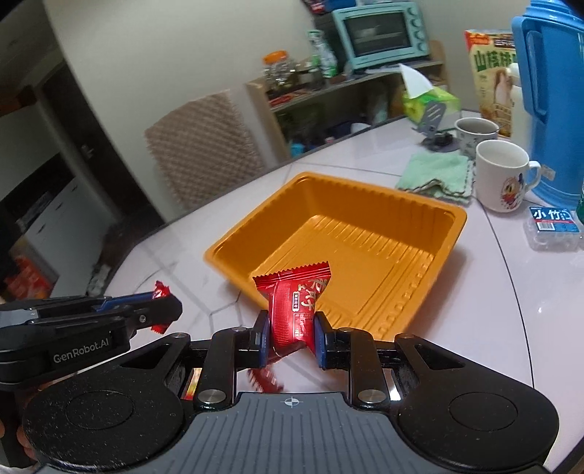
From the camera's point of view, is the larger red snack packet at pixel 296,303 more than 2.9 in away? yes
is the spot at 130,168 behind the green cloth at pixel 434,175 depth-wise yes
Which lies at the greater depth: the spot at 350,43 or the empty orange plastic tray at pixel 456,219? The spot at 350,43.
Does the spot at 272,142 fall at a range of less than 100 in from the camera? yes
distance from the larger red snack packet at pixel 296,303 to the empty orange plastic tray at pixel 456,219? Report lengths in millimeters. 221 mm or so.
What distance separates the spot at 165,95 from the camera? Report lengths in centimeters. Maybe 107.6 cm.
